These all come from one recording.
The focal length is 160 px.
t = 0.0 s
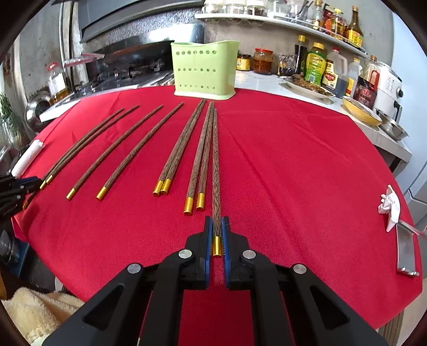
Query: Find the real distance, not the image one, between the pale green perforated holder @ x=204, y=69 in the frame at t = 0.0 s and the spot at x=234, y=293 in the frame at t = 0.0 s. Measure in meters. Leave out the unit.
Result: 0.369
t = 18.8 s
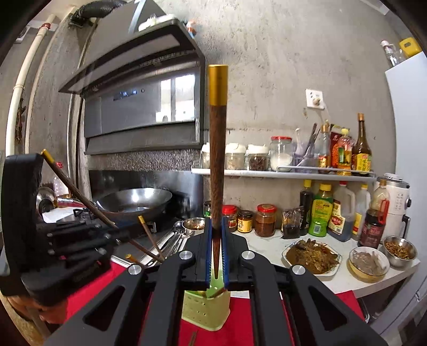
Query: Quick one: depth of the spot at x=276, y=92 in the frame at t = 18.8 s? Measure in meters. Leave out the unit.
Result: 0.618
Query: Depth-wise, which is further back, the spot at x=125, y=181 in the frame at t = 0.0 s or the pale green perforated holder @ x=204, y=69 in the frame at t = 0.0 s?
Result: pale green perforated holder @ x=204, y=69 in the frame at t = 0.0 s
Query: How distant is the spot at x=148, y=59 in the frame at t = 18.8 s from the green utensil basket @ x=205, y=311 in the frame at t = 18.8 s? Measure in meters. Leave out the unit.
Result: 0.924
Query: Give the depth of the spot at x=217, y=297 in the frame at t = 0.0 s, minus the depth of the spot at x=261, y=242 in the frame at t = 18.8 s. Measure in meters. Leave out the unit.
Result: -0.532
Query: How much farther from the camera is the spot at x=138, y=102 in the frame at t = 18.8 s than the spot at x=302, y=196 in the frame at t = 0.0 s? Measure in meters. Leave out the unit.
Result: 0.563
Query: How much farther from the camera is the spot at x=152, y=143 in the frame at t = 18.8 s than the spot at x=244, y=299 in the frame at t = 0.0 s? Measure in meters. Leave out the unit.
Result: 0.676
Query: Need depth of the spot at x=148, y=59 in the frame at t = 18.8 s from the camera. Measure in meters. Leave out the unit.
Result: 0.557
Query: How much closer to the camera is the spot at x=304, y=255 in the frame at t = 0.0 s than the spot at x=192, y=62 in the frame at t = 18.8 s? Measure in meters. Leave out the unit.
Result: 0.481
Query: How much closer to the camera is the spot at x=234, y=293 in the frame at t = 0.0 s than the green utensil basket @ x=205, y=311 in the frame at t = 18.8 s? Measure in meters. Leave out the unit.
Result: 0.139
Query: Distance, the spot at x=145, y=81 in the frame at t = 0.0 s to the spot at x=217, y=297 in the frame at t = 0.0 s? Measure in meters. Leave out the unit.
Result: 0.662
